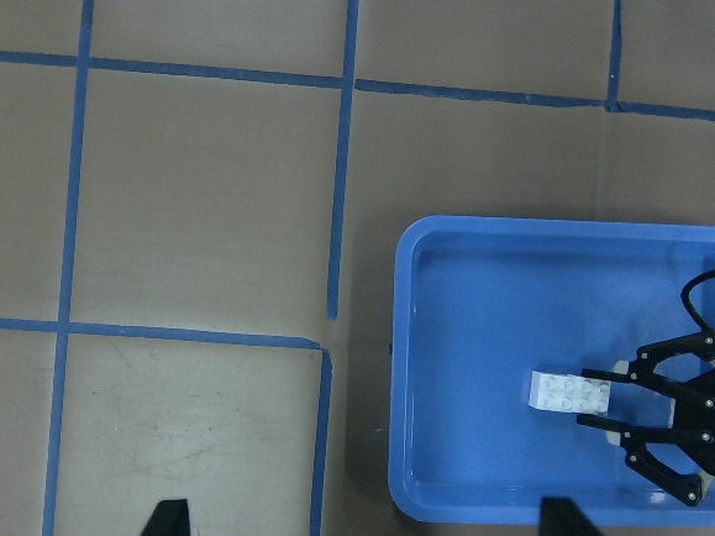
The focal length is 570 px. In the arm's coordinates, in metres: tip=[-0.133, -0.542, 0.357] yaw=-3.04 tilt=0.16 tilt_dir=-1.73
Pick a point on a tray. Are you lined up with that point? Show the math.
Tray: at (468, 309)
Spot straight below the gripper: (324, 378)
Offset right in the picture ≈ 0.134 m
Offset up in the picture ≈ 0.060 m
Picture right, in the arm's axes = (cos(yaw), sin(yaw)) = (cos(-3.04), sin(-3.04)) = (-0.995, -0.101)
Picture up, in the arm's axes = (-sin(yaw), cos(yaw)) = (0.101, -0.995)
Move = offset right × picture right + offset up × picture up = 0.134 × (-0.995, -0.101) + 0.060 × (0.101, -0.995) = (-0.127, -0.073) m
Goal = tip + move = (-0.133, -0.542) + (-0.127, -0.073) = (-0.260, -0.615) m
Distance to move = √((-0.127)² + (-0.073)²) = 0.146 m
Lined up (within 0.02 m)? 0.146 ≥ 0.02, so no
